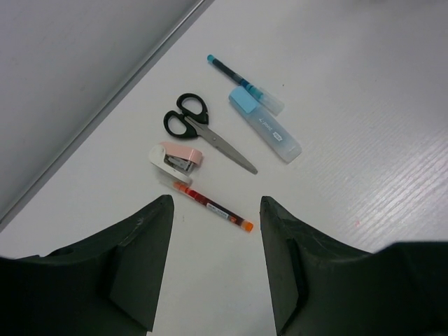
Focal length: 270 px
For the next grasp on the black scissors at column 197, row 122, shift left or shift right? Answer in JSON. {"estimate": "left"}
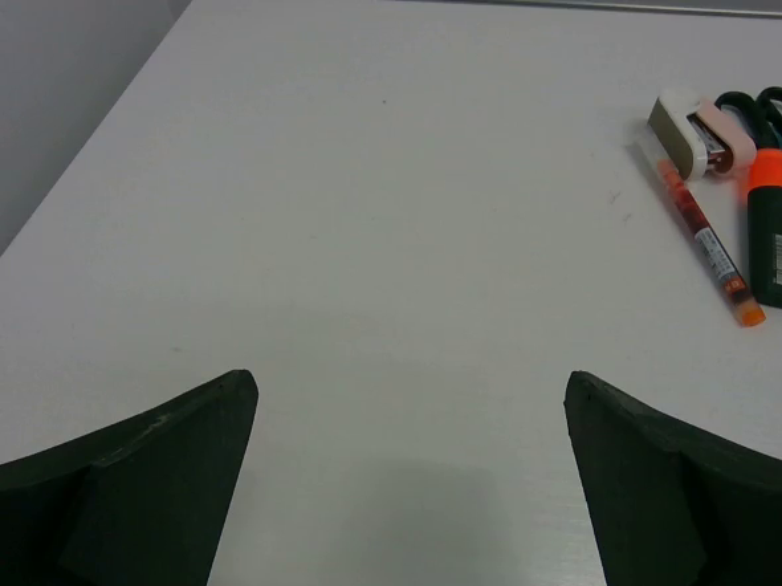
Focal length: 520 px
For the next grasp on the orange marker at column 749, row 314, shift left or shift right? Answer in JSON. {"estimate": "right"}
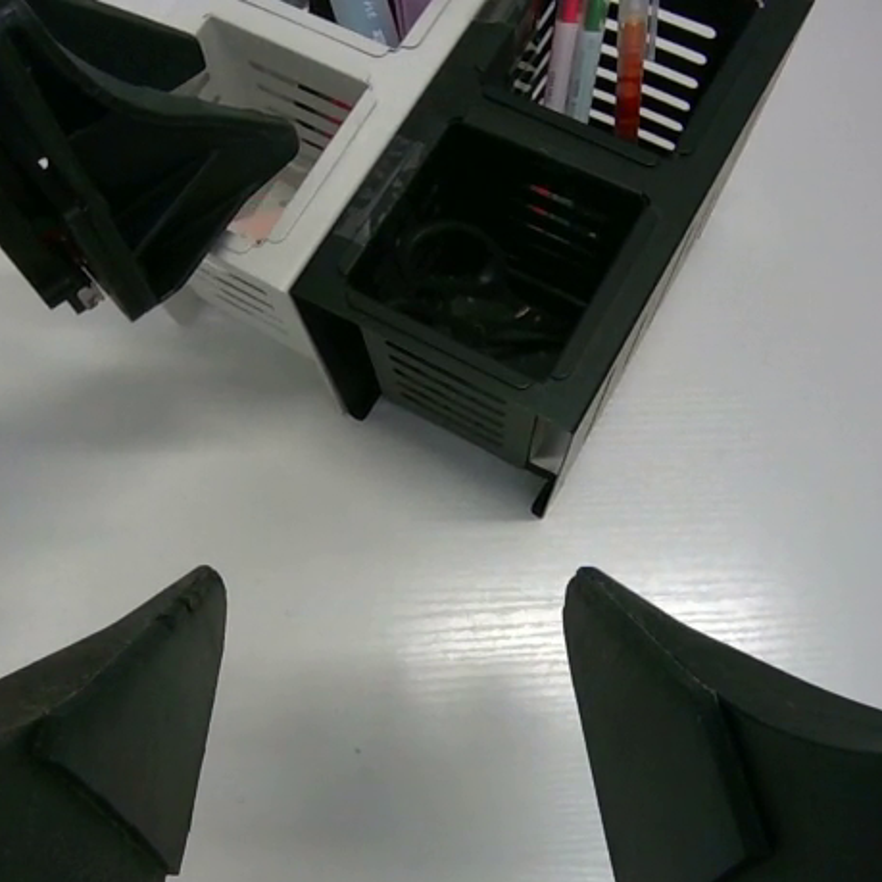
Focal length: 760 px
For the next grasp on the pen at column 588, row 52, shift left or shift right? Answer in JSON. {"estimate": "right"}
